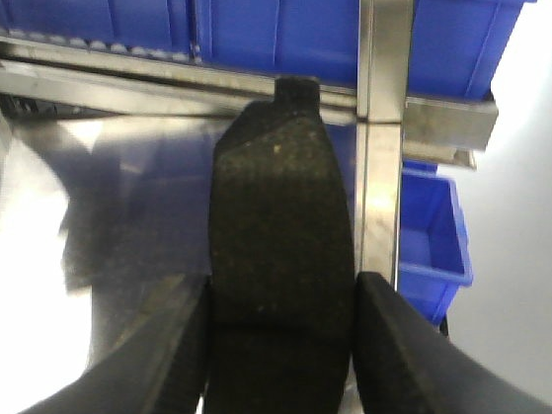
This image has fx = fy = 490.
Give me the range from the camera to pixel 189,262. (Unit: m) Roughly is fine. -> About 0.47 meters.
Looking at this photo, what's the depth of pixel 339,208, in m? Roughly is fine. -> About 0.11 meters.
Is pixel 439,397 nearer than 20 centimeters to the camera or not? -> yes
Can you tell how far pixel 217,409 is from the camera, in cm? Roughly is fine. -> Roughly 12 centimeters.
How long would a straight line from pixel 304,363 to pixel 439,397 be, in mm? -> It's about 51 millimeters.
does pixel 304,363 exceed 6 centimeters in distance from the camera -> yes
